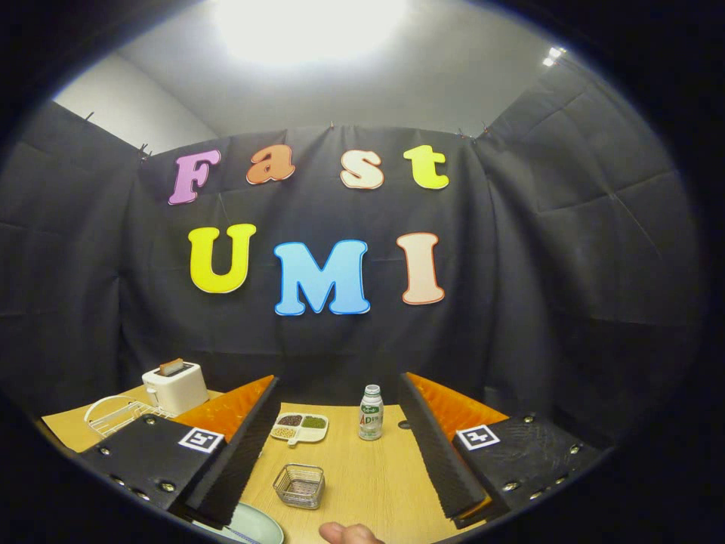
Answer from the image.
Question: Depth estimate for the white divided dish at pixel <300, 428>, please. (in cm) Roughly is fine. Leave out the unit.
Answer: 56

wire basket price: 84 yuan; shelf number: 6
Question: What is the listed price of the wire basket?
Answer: 84 yuan

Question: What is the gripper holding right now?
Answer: The gripper isn't holding anything; its jaws are open.

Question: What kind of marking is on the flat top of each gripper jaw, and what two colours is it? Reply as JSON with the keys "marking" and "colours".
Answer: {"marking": "square printed tag", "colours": ["black", "white"]}

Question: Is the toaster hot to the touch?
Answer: I can't tell the toaster's temperature from a photo.

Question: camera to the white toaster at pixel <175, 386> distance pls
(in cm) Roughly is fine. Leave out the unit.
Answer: 49

